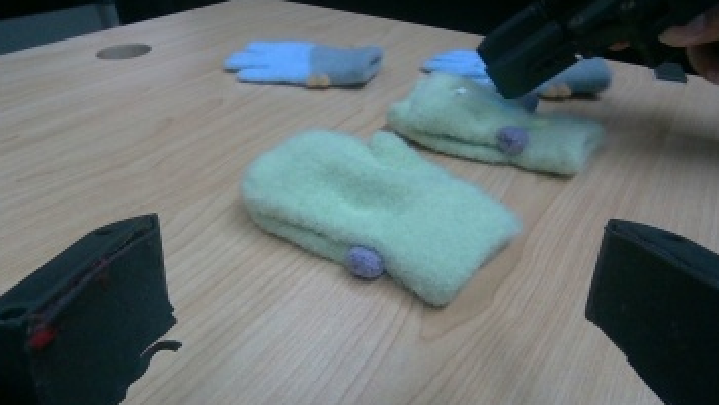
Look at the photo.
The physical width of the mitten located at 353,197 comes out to 10.7 cm.
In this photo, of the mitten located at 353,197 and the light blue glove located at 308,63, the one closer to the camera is the mitten.
